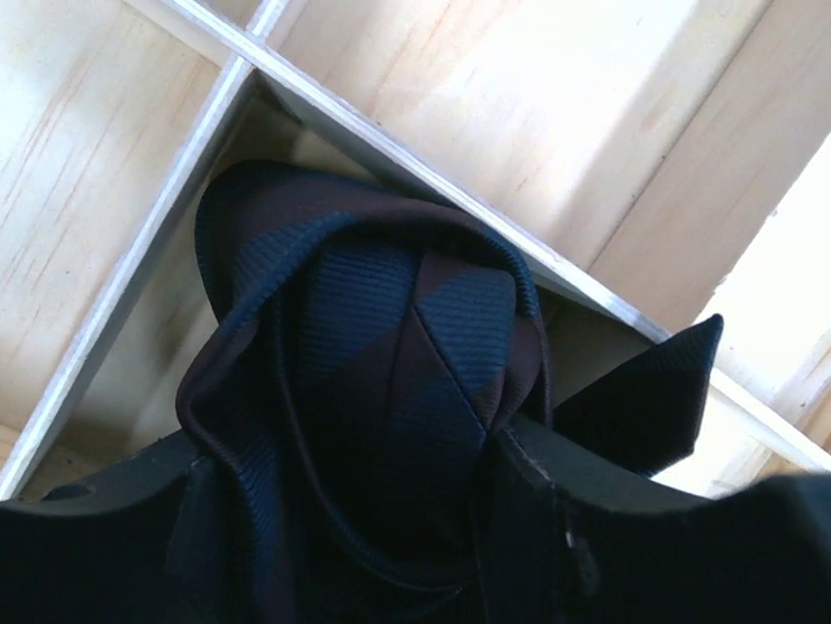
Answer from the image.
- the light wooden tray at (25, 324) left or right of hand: Left.
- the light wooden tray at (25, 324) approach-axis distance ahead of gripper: 5 mm.
